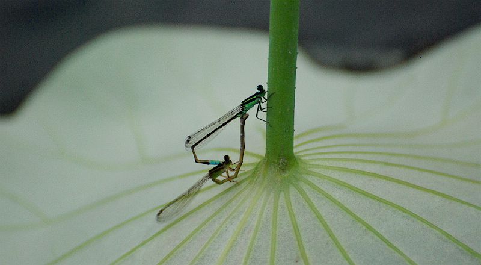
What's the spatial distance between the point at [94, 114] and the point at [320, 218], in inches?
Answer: Somewhere around 2.9 in.
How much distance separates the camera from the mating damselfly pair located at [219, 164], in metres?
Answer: Estimated at 0.193 m.
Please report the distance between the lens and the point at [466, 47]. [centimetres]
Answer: Looks like 24.7 cm.
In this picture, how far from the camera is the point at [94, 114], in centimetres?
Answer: Around 23.0 cm.
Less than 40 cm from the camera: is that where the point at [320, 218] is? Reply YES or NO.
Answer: YES
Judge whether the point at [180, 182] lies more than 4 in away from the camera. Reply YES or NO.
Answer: YES
